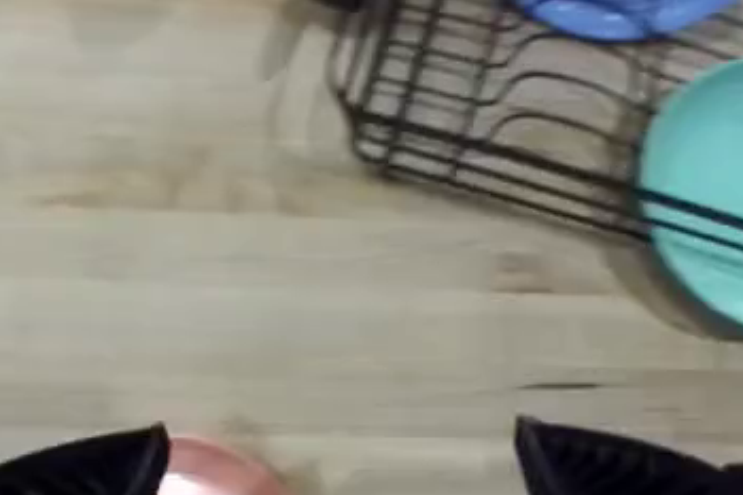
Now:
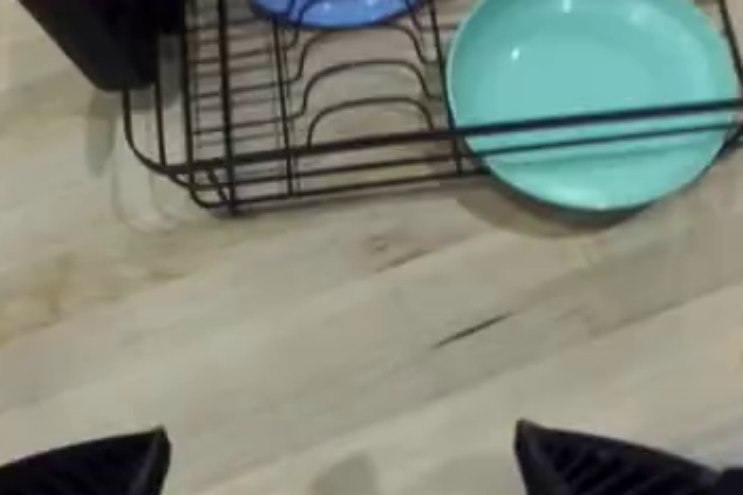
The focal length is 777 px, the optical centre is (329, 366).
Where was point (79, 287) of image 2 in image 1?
[204, 184]
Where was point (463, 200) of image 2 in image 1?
[608, 256]
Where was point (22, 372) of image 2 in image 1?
[118, 245]
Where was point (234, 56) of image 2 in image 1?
[447, 15]
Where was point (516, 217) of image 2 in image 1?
[651, 293]
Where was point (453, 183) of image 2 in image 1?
[604, 235]
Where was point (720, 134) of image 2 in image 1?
out of view
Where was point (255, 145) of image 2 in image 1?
[432, 116]
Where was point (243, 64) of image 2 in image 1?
[452, 27]
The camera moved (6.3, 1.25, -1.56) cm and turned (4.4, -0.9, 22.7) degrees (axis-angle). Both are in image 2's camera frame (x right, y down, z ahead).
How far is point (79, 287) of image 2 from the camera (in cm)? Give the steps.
In image 1: (204, 184)
Lens distortion: small
Corrected for the turn = (204, 184) rotated by (-4.4, 0.9, -22.7) degrees = (170, 304)
Disparity in x = 170 - 79 = 91 px
Pixels from centre = 170 - 329 = -159 px
Depth = (focal length · move right - pixels from centre · move ahead) / disparity = (777 · 6.3 - (-159) · (-1.56)) / 91 = (4895.1 - 248.04) / 91 = 4647.06 / 91 = 51.1 cm
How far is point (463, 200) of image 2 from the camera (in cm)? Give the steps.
In image 1: (608, 256)
Lens distortion: small
Corrected for the turn = (608, 256) rotated by (-4.4, 0.9, -22.7) degrees = (566, 214)
Disparity in x = 566 - 463 = 103 px
Pixels from centre = 566 - 329 = 237 px
Depth = (focal length · move right - pixels from centre · move ahead) / disparity = (777 · 6.3 - 237 · (-1.56)) / 103 = (4895.1 - (-369.72)) / 103 = 5264.82 / 103 = 51.1 cm
